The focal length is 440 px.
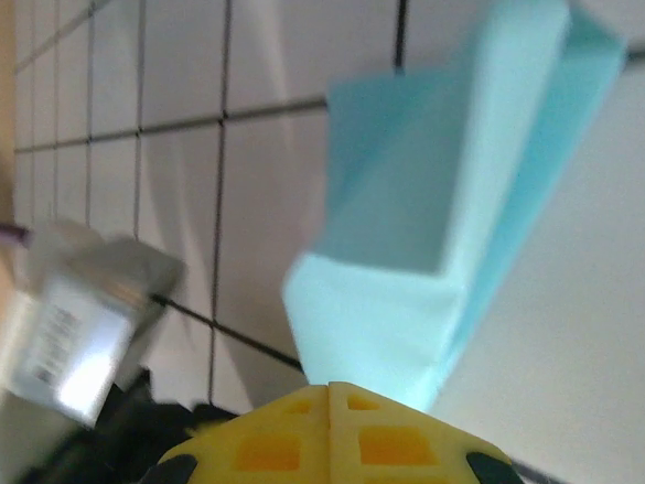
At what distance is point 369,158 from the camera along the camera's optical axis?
0.14 metres

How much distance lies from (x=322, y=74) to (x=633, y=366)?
0.421 ft

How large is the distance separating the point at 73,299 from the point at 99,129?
10.53 inches

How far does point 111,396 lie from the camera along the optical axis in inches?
6.42

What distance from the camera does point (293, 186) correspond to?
0.562 ft

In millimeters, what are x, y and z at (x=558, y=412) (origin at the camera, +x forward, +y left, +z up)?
(104, -57, -41)

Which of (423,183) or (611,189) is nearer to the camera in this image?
(611,189)

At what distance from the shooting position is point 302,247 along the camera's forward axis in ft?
0.55

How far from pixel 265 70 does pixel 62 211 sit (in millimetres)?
315

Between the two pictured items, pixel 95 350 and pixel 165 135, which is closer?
pixel 95 350

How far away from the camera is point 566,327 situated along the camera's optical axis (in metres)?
0.10

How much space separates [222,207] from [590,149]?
0.505ft

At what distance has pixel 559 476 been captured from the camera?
4.10 inches

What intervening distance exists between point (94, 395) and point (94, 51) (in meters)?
0.32

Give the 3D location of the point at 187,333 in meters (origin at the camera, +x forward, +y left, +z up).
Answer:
(0.234, 0.073, -0.050)

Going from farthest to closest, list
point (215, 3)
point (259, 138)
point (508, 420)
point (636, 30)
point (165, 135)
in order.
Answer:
point (165, 135), point (215, 3), point (259, 138), point (508, 420), point (636, 30)

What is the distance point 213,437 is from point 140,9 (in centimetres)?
28.7

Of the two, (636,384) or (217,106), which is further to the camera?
(217,106)

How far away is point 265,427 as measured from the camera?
72 millimetres

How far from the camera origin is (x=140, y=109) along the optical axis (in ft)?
0.90

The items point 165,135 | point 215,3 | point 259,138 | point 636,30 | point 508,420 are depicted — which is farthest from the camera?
point 165,135

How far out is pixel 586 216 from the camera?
100 millimetres

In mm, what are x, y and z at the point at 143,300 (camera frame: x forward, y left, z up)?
(108, 45, -15)
